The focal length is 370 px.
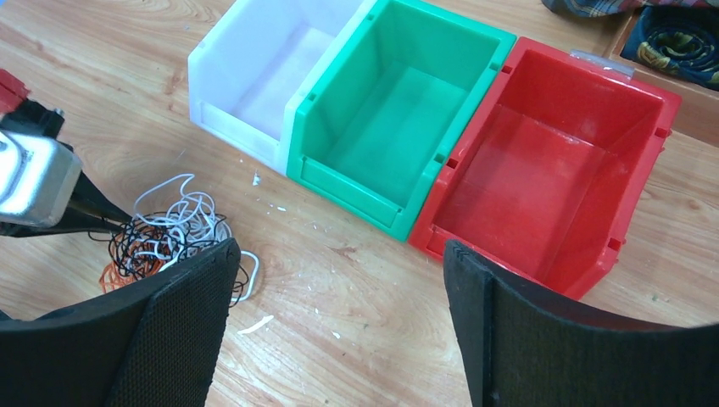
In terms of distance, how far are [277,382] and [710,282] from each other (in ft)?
1.155

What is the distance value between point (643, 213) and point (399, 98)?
0.777 feet

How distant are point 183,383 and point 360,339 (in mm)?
217

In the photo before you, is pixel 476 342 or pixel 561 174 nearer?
pixel 476 342

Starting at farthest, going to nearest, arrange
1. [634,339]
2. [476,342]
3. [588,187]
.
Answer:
[588,187]
[476,342]
[634,339]

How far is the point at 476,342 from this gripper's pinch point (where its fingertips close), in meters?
0.063

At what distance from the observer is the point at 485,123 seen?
271 millimetres

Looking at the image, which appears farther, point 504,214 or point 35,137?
point 504,214

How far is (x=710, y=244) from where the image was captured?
290 millimetres

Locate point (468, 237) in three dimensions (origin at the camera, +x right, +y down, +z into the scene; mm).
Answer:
(97, 31, 313)

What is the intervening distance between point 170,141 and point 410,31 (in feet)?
0.891

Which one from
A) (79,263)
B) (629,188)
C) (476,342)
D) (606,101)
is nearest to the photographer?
(476,342)

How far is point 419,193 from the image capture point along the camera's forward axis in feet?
0.873

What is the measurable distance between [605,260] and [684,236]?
0.133 m

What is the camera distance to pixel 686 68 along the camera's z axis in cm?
28.2

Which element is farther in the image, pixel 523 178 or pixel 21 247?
pixel 21 247

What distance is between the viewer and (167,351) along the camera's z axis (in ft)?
0.301

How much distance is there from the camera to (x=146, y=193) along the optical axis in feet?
1.224

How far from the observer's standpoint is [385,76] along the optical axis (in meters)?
0.375

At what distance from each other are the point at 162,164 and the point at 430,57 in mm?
295

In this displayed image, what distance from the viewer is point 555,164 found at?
0.325 meters

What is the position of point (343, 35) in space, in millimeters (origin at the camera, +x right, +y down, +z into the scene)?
(-10, -140, 307)

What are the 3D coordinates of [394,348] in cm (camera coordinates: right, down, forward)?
(3.1, 11.9, 29.6)

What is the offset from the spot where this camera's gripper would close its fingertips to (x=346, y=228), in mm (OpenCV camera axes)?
(-3, 5, 185)

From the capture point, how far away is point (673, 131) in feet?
1.058

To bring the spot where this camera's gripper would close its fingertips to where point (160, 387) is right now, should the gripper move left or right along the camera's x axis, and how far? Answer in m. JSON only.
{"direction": "left", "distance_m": 0.042}

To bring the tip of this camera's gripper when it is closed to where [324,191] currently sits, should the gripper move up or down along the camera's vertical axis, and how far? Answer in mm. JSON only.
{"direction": "up", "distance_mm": 28}
